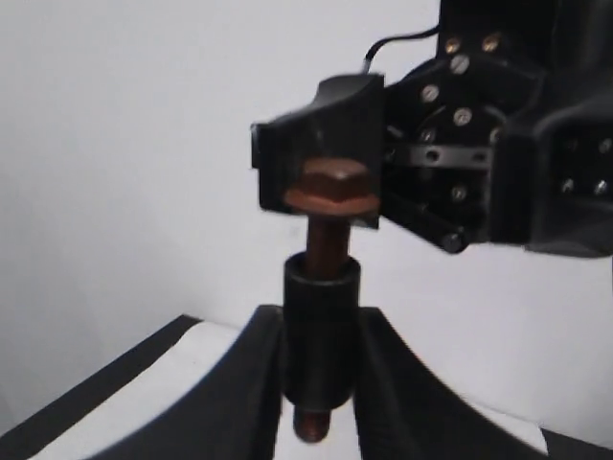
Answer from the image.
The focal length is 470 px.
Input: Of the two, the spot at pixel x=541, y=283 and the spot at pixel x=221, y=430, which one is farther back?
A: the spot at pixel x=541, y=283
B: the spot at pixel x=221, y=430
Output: A
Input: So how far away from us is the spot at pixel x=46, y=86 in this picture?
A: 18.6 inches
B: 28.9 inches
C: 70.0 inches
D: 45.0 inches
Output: B
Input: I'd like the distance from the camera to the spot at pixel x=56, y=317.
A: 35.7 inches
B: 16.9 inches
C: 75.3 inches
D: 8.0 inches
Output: A
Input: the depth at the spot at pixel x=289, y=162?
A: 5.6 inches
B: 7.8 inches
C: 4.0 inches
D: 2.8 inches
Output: C
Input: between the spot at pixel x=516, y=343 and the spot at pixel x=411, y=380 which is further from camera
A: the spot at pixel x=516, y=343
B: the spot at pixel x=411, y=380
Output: A
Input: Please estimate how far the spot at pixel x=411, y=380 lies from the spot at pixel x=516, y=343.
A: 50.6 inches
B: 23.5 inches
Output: B
